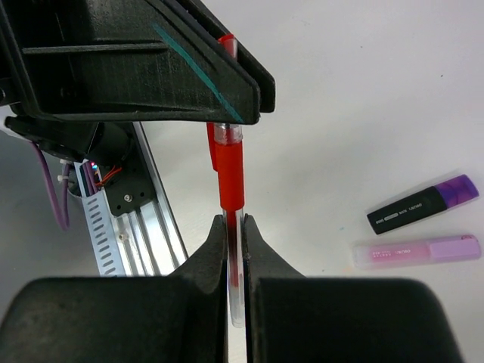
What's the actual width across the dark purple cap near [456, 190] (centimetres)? Approximately 3.2 centimetres.
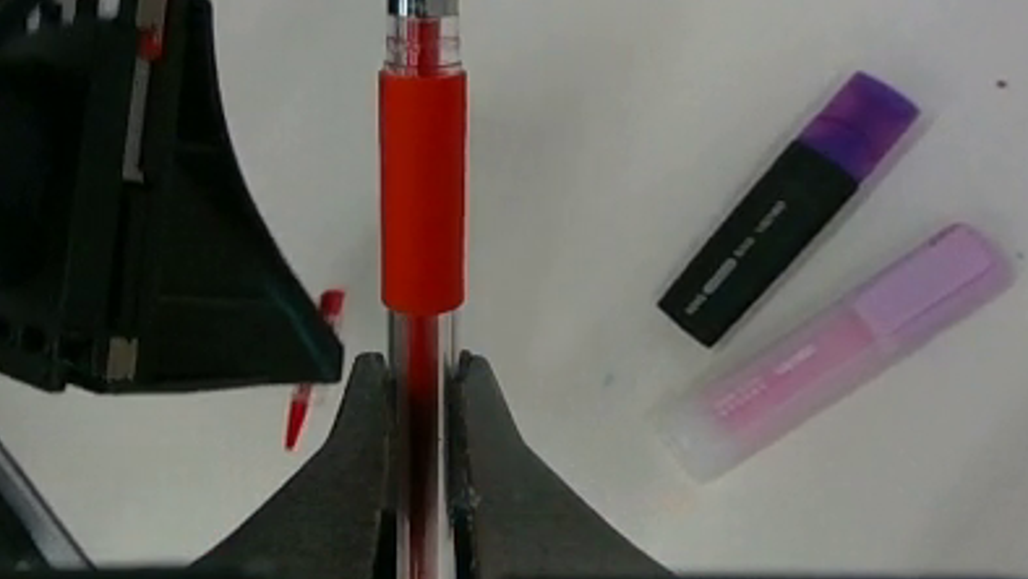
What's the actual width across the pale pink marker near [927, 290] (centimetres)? Approximately 2.4 centimetres.
